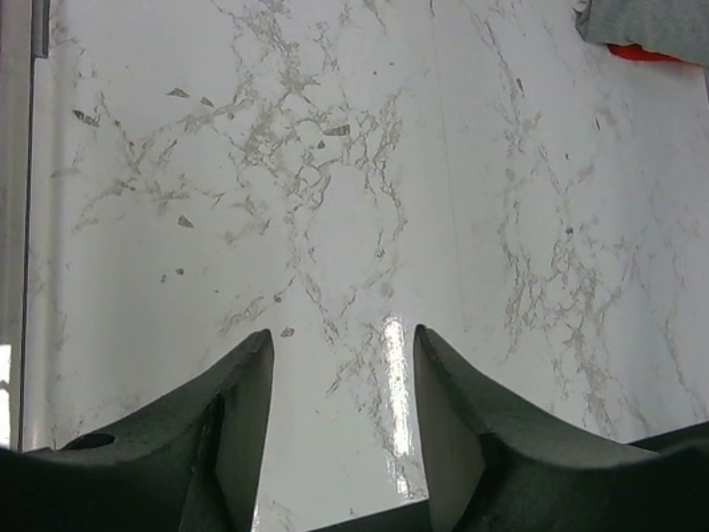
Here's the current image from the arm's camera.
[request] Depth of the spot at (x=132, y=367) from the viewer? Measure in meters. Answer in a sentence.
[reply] Seen from the camera, the spot at (x=132, y=367) lies at a depth of 0.318 meters.
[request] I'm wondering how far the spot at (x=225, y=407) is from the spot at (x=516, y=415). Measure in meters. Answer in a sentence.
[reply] The real-world distance between the spot at (x=516, y=415) and the spot at (x=225, y=407) is approximately 0.050 meters.
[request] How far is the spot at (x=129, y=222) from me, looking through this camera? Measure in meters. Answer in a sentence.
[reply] From the viewpoint of this photo, the spot at (x=129, y=222) is 0.330 meters away.
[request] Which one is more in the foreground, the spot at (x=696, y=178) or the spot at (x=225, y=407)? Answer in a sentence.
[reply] Of the spot at (x=696, y=178) and the spot at (x=225, y=407), the one in front from the camera's view is the spot at (x=225, y=407).
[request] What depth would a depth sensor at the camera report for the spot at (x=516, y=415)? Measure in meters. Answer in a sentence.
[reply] The scene depth at the spot at (x=516, y=415) is 0.086 meters.
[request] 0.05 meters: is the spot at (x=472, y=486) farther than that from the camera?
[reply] yes
